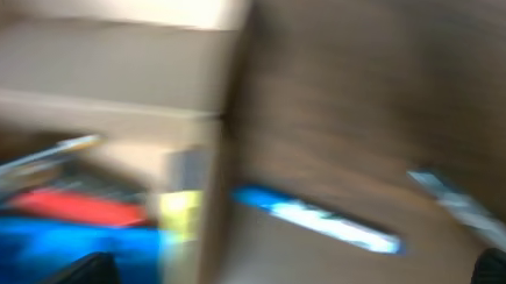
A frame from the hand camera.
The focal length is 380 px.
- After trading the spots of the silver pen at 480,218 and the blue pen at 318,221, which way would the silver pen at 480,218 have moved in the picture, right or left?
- left
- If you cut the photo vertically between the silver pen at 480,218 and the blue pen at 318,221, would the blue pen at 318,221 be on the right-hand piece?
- no
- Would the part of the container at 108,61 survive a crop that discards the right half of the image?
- yes
